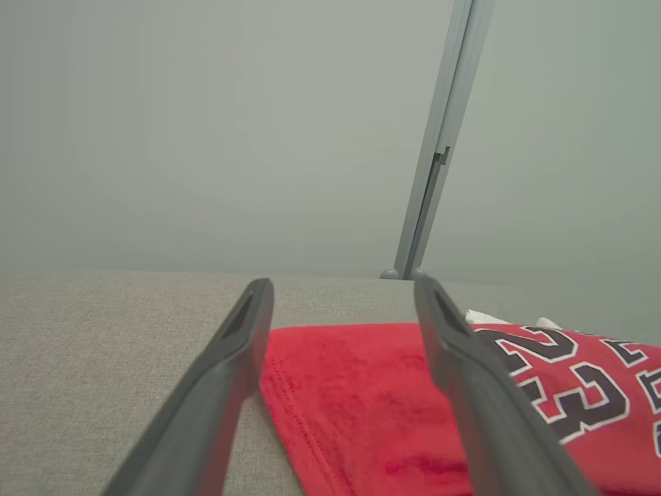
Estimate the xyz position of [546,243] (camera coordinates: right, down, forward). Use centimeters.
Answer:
(49.5, -1.0, 80.3)

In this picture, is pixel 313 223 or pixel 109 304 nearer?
pixel 109 304

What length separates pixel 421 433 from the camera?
0.203 m

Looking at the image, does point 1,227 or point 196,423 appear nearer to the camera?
point 196,423

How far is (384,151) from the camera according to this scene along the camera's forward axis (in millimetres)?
649

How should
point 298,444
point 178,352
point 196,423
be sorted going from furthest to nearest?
1. point 178,352
2. point 298,444
3. point 196,423

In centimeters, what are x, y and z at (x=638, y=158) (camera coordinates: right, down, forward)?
(66.8, -19.4, 73.1)

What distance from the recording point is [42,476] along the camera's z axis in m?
0.186

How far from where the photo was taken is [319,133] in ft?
2.032

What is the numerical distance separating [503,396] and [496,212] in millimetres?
763

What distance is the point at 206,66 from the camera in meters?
0.550

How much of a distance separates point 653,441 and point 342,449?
0.659 ft

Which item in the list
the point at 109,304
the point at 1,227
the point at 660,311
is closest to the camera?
the point at 109,304

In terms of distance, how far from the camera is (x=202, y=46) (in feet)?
1.760

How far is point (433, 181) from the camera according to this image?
703 millimetres

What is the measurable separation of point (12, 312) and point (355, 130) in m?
0.514

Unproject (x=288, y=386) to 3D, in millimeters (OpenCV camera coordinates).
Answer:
(-26, 83, 221)

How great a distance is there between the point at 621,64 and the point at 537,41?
0.639 feet

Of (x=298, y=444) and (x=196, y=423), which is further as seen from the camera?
(x=298, y=444)

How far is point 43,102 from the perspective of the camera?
0.542m

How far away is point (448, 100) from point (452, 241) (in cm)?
29.2

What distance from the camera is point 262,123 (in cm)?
59.9

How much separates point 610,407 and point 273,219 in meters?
0.561
